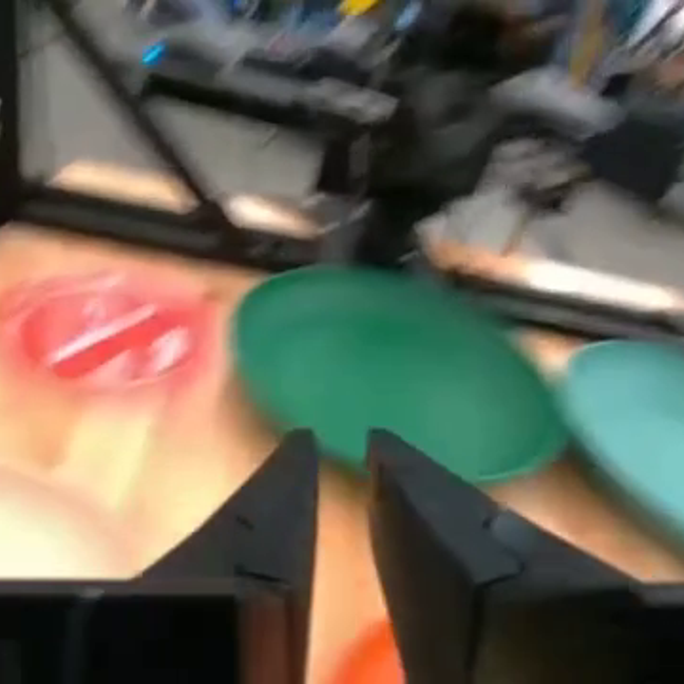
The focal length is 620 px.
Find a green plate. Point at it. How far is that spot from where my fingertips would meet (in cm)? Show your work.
Where the fingertips would meet: at (350, 449), depth ≈ 10.9 cm
Green plate: at (367, 352), depth ≈ 50.5 cm
Ahead = object depth - fingertip depth = 50.5 - 10.9 = 39.6 cm
Right of the fingertips ≈ 5.2 cm
Down from the fingertips ≈ -1.3 cm
Total distance = √(ahead² + right² + down²) = √(39.6² + 5.2² + (-1.3)²) = 40.0 cm
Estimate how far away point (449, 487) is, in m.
0.08
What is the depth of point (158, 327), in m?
0.48
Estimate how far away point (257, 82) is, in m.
0.95
